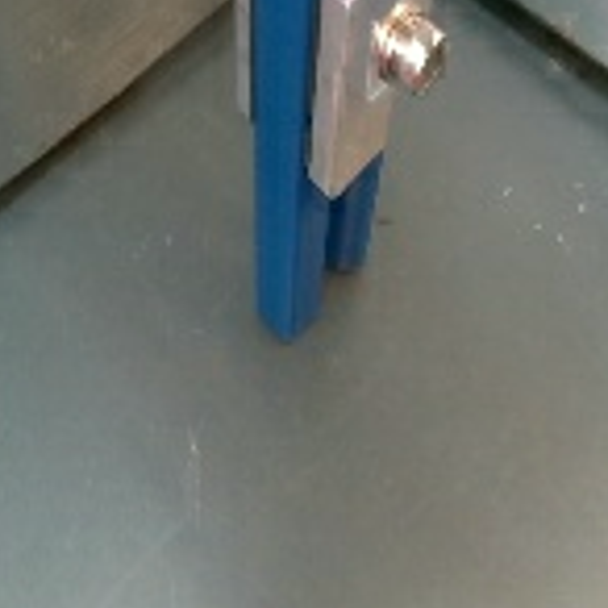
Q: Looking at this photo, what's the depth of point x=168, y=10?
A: Roughly 22.5 centimetres from the viewpoint.
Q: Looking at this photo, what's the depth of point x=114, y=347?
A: Roughly 18.6 centimetres from the viewpoint.
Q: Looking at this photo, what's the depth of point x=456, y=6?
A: Roughly 25.8 centimetres from the viewpoint.
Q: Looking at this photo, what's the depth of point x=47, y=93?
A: Roughly 20.2 centimetres from the viewpoint.
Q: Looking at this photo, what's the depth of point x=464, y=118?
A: Roughly 23.3 centimetres from the viewpoint.
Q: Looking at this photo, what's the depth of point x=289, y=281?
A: Roughly 17.2 centimetres from the viewpoint.
